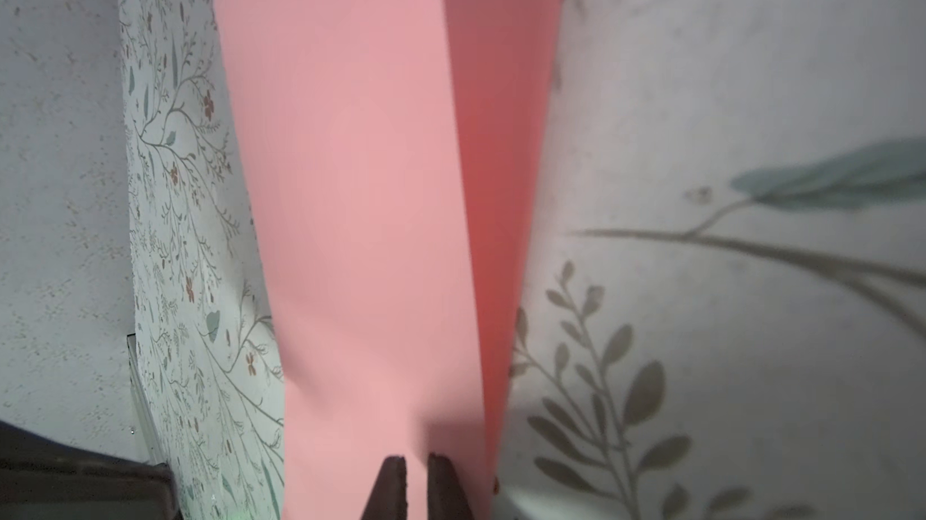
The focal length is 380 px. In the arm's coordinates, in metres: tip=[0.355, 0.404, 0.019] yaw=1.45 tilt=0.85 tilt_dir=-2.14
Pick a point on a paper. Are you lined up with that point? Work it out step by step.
Paper: pixel (362, 199)
Where the gripper would land if lowered vertically: (431, 468)
Offset right in the picture ~ -0.019 m
Offset up in the picture ~ 0.065 m
Picture right, in the arm's axes = (cos(yaw), sin(yaw)) = (cos(1.45), sin(1.45)) = (0.121, 0.993)
Picture up, in the arm's axes = (-sin(yaw), cos(yaw)) = (-0.993, 0.121)
Move = offset right * picture right + offset up * picture up = -0.019 * (0.121, 0.993) + 0.065 * (-0.993, 0.121) = (-0.067, -0.011) m
Goal = tip + move = (0.355, 0.404) + (-0.067, -0.011) = (0.288, 0.393) m
Length of the move = sqrt((-0.067)**2 + (-0.011)**2) = 0.068 m
Lined up (within 0.02 m)? 0.068 >= 0.02, so no
